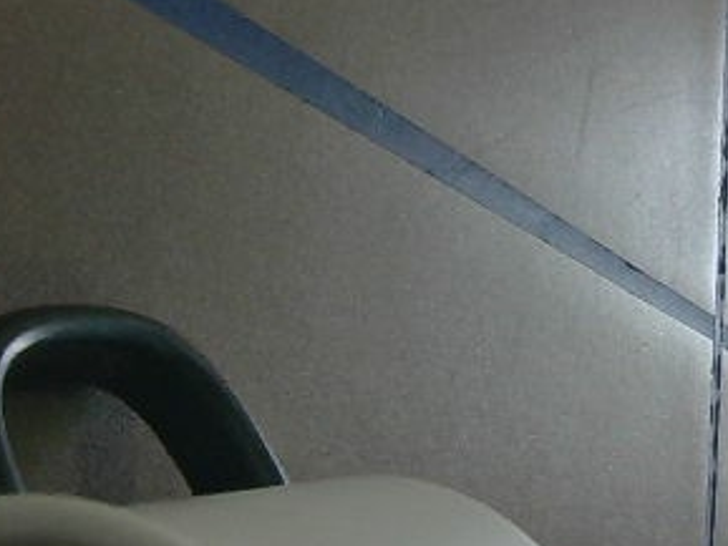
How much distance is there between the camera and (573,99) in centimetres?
36.7

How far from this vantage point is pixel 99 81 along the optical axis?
207mm

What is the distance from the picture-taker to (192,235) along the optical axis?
0.225m

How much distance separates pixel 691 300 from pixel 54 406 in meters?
0.314

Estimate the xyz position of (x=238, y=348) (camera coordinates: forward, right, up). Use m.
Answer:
(0.236, -0.024, -0.015)

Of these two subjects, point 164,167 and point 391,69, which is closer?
point 164,167

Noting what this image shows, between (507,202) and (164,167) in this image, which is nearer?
(164,167)

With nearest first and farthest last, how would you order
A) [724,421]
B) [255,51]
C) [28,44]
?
[28,44], [255,51], [724,421]

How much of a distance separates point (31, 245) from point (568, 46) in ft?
0.718

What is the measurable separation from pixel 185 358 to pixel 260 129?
0.057m

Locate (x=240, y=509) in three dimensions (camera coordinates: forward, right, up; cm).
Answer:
(14.9, -1.5, -2.9)

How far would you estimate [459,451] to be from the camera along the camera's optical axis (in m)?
0.305

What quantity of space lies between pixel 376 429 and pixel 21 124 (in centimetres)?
11.6

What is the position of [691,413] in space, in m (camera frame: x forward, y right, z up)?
(0.452, 0.128, -0.055)

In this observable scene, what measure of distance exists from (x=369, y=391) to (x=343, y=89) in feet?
0.227

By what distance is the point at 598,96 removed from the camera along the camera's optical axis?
38.4 cm

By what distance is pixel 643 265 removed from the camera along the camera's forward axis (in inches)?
16.36

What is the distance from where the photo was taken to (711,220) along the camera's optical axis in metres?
0.479

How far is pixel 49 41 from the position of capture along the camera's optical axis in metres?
0.198

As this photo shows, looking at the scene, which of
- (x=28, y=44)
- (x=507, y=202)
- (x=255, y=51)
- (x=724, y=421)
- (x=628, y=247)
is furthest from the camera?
(x=724, y=421)

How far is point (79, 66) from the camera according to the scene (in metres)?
0.203

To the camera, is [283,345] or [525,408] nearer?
[283,345]

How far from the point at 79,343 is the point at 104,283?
0.061 feet
